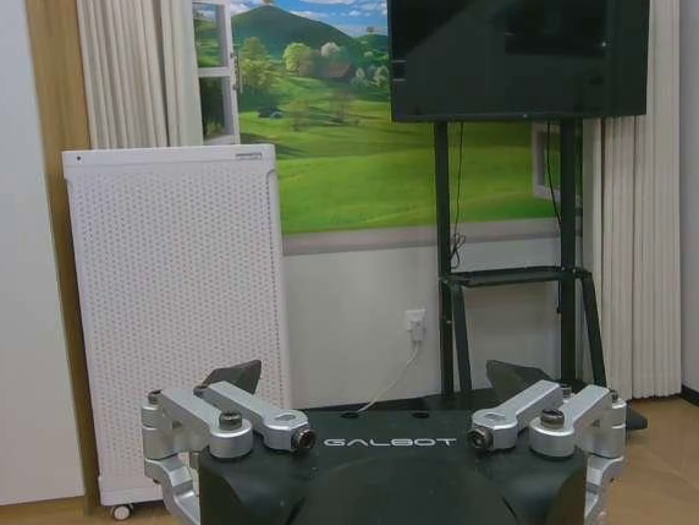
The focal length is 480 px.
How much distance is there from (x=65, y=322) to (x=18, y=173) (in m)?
0.425

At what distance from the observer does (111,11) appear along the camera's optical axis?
157.7 centimetres

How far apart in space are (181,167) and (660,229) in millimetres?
1803

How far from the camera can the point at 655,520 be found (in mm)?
1295

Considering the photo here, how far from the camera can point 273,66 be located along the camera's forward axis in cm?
180.0

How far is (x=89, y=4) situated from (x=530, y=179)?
68.10 inches

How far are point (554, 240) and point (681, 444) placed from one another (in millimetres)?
859

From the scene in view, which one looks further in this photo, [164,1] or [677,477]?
[164,1]

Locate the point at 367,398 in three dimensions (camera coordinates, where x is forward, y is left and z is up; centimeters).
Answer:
(200.3, -7.5, -56.4)

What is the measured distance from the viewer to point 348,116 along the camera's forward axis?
6.085ft

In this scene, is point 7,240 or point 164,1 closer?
point 7,240

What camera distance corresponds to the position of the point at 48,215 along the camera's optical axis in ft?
4.288

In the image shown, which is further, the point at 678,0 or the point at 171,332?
the point at 678,0

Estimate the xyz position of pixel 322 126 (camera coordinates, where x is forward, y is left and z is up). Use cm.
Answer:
(184.8, 10.5, 52.2)

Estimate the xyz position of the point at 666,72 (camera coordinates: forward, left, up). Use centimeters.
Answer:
(182.8, -122.3, 73.1)

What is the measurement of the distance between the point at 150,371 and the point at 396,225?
41.20 inches

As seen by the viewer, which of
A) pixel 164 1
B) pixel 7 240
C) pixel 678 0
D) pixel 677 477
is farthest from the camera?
pixel 678 0

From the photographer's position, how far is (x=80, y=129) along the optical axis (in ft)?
5.037

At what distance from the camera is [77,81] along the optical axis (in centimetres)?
154.3

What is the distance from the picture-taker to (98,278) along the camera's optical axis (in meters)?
1.307

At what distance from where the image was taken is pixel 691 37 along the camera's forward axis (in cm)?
181.4

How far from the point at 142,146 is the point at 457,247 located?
123.8cm

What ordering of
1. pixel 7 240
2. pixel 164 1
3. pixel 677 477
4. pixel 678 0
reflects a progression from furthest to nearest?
pixel 678 0, pixel 164 1, pixel 677 477, pixel 7 240
